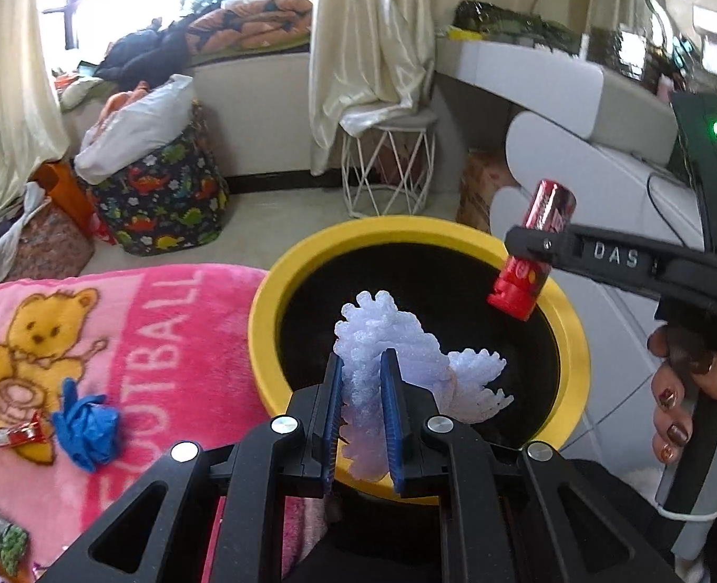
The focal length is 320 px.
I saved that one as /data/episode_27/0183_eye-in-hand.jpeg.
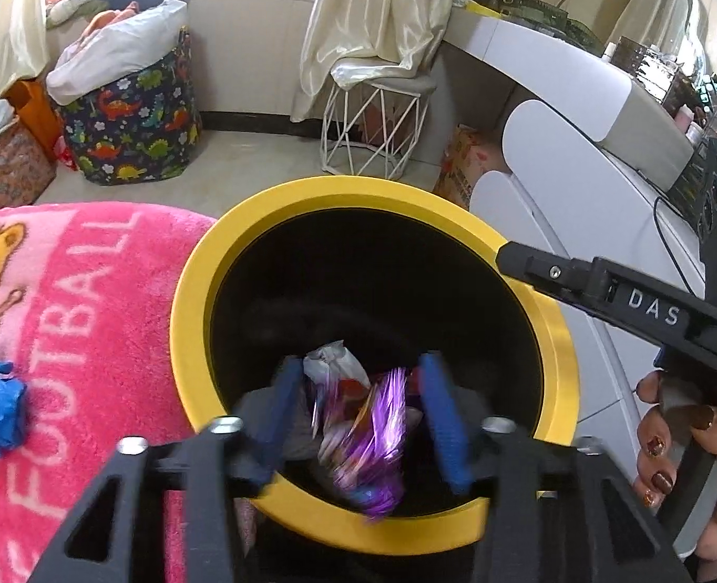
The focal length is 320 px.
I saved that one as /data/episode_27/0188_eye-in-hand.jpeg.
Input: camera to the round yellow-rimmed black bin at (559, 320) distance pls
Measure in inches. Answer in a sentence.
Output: From the viewpoint of this photo, the round yellow-rimmed black bin at (559, 320) is 8.6 inches away.
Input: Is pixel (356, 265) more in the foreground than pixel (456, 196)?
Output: Yes.
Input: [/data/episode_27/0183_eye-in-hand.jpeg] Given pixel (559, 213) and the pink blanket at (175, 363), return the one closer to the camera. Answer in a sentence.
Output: Between pixel (559, 213) and the pink blanket at (175, 363), the lens is nearest to pixel (559, 213).
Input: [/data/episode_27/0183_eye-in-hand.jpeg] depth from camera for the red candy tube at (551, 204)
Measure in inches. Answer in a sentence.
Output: Seen from the camera, the red candy tube at (551, 204) lies at a depth of 6.8 inches.
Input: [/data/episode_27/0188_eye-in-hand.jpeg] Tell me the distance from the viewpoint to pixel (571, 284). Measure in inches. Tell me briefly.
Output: The depth of pixel (571, 284) is 4.8 inches.
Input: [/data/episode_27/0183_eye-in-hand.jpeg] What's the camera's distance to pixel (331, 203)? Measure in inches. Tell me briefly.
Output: The distance between the lens and pixel (331, 203) is 54.1 inches.
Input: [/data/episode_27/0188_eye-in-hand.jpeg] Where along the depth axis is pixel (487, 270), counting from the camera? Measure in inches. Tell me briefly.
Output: Along the camera's viewing axis, pixel (487, 270) is 10.7 inches out.
